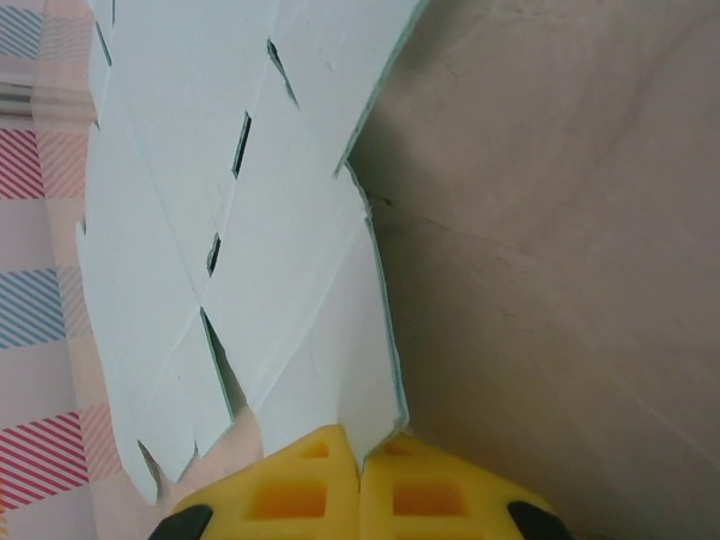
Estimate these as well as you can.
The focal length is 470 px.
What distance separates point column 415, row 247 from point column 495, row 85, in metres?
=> 0.03m
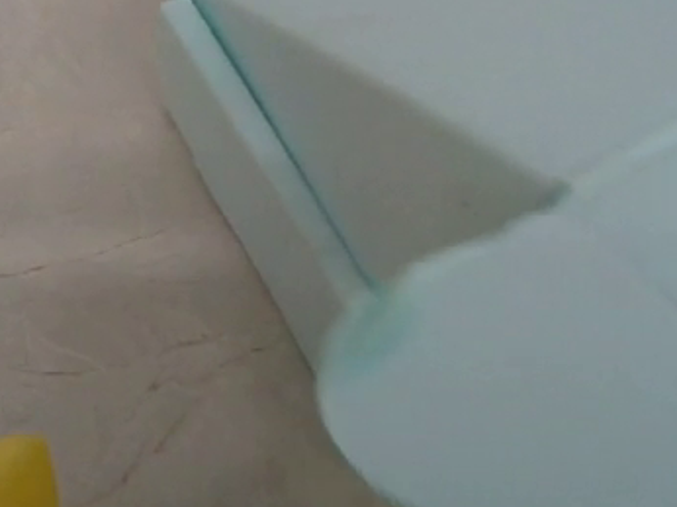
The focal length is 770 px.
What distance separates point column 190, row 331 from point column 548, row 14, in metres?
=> 0.10m
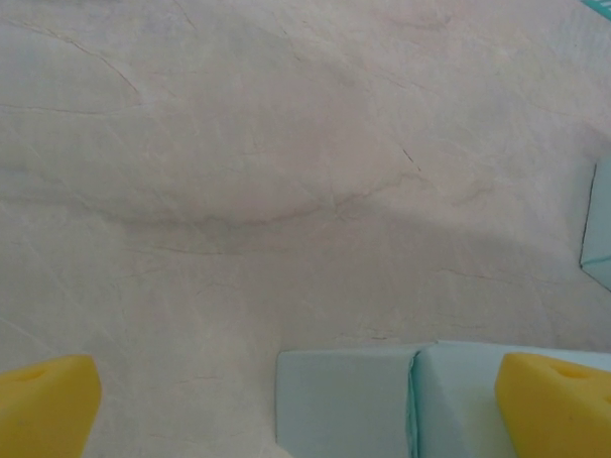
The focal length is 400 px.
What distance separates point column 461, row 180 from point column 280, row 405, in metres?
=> 0.18m
